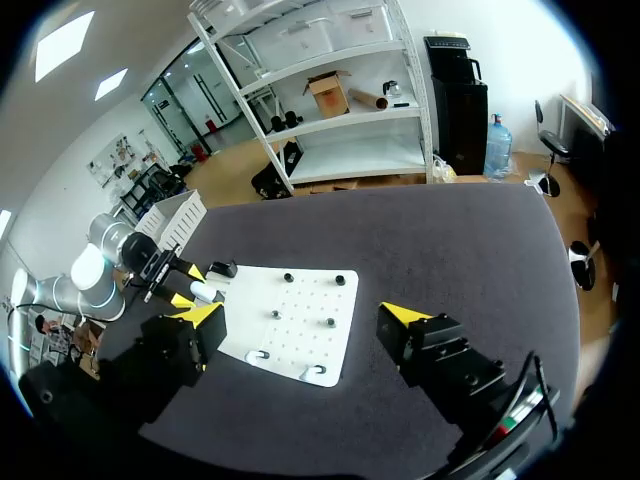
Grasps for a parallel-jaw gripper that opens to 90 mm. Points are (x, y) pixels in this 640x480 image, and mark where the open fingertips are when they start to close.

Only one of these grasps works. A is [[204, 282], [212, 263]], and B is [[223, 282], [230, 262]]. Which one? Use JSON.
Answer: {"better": "B", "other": "misses"}

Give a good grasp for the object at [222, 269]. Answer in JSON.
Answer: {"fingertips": [[225, 284], [227, 261]]}

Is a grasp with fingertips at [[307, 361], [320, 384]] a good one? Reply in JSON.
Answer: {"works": true}

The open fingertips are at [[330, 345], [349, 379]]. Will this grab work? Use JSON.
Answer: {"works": false, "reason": "misses"}

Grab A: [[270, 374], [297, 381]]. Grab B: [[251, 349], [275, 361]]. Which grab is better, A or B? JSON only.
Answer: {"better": "B", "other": "misses"}

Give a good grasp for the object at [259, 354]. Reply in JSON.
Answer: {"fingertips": [[244, 352], [281, 364]]}

